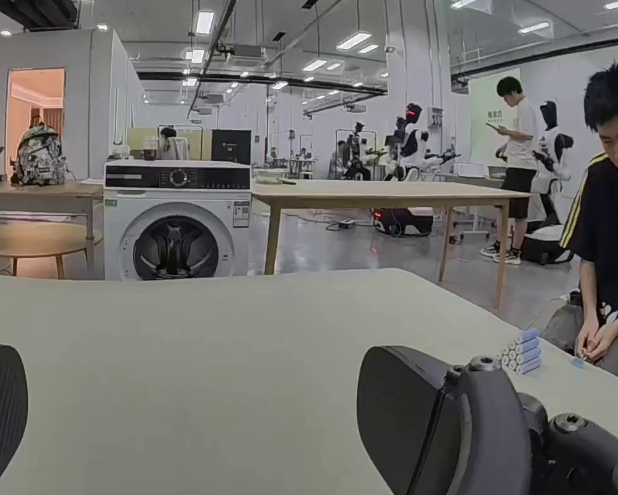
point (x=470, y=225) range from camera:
4.97 m
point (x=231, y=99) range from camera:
7.73 m
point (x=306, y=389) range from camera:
0.53 m
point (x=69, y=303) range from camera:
0.66 m
